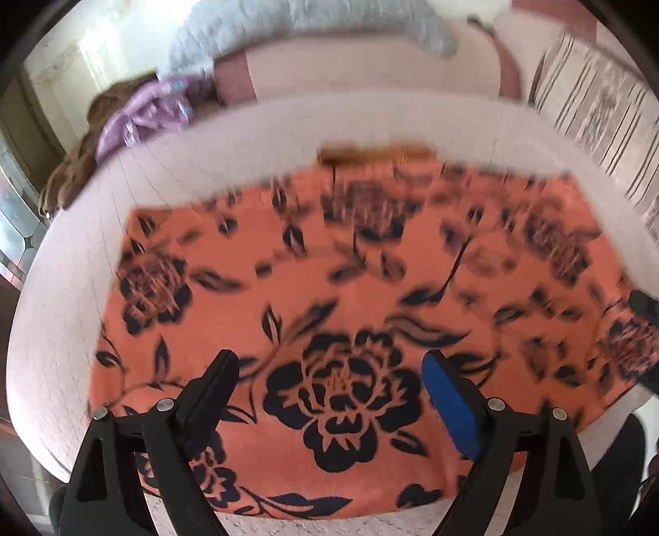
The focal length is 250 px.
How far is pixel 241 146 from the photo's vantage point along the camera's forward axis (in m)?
0.287

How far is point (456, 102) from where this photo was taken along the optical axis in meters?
0.340

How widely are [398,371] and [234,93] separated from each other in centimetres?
61.3

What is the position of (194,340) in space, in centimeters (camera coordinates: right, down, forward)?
(-8.0, 3.5, 13.1)

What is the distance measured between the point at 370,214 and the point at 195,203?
155 mm

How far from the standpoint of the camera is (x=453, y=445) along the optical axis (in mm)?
87

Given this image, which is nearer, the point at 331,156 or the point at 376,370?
the point at 376,370

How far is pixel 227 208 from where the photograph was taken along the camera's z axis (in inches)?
7.53

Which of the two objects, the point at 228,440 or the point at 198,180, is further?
the point at 198,180

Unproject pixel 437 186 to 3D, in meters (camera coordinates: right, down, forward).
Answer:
(0.087, -0.076, 0.181)

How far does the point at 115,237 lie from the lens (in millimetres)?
226

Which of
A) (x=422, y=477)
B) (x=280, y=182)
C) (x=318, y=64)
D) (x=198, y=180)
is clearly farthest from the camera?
(x=318, y=64)

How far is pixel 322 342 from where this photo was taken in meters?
0.125

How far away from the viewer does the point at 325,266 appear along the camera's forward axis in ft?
0.492

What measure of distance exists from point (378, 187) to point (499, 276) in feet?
0.367

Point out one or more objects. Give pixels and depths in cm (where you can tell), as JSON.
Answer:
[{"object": "orange cloth", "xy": [330, 297], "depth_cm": 13.8}, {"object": "bed", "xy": [70, 330]}]

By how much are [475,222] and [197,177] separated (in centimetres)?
29.9

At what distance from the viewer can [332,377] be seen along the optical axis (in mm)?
114
